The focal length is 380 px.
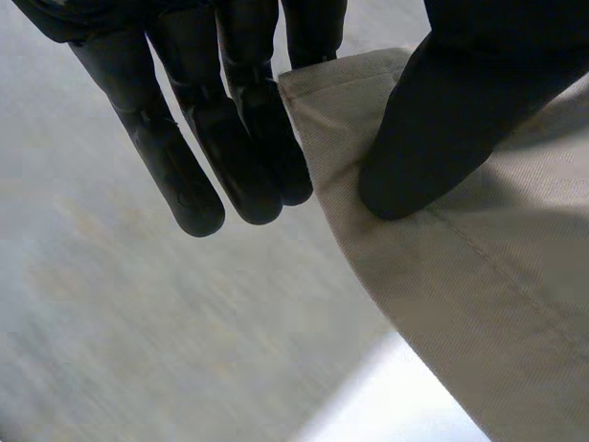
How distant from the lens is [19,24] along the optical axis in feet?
1.80

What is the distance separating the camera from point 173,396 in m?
0.54

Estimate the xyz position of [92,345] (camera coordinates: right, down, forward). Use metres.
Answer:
(-0.286, 0.177, 0.529)

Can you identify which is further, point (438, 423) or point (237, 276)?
point (237, 276)

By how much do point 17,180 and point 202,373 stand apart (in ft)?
1.25

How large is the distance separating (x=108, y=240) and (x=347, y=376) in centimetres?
41.5

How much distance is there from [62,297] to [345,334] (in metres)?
0.42

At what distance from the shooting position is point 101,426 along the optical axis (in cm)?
52.2

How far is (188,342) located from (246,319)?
9.1 cm

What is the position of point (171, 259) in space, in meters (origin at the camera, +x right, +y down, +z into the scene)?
(-0.181, 0.057, 0.557)

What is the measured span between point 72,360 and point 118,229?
0.19 metres

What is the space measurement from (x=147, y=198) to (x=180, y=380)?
0.887 ft

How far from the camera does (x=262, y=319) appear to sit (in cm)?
57.1

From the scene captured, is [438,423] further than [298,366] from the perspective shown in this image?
No

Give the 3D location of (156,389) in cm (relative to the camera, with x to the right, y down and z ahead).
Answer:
(-19.9, 24.4, 53.8)

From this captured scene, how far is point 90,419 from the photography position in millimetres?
521

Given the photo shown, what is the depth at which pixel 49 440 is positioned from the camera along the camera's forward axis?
510mm

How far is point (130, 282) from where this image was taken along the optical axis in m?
0.55

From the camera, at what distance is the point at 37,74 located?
548 millimetres

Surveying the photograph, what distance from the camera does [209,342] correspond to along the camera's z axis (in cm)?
55.5
